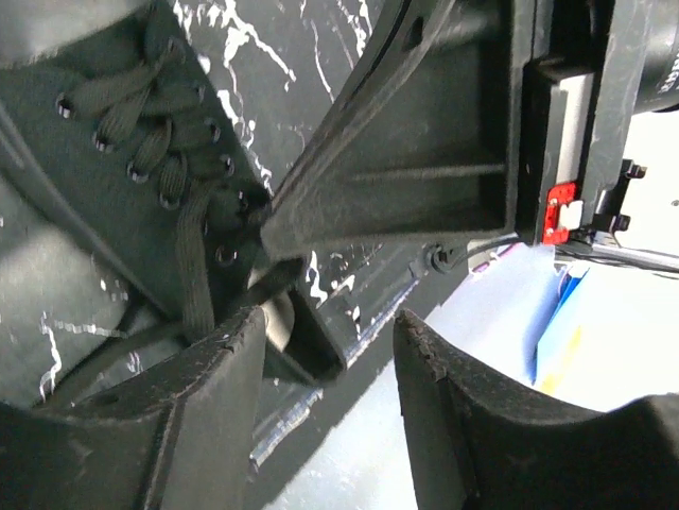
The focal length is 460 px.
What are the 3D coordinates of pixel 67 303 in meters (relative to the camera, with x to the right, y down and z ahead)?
(-0.129, 0.023, 0.214)

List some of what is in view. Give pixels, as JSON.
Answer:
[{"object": "loose lace", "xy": [194, 276]}]

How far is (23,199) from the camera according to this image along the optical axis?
191mm

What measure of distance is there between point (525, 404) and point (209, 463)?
0.056m

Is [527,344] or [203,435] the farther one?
[527,344]

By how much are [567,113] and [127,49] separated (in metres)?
0.153

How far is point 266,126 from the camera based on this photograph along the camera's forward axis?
27.8 centimetres

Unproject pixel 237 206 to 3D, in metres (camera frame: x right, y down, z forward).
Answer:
(-0.044, -0.021, 0.197)

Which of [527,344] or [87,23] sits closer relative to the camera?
[87,23]

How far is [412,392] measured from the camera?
0.109m

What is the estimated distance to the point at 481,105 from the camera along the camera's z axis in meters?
0.134

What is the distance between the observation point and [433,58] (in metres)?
0.125

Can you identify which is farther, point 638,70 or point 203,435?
point 638,70

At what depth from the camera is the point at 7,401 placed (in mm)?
204

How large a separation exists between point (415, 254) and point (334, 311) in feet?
0.378

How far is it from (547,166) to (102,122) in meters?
0.154

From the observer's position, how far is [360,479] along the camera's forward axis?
46.3cm

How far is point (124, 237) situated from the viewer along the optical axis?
19.5 centimetres
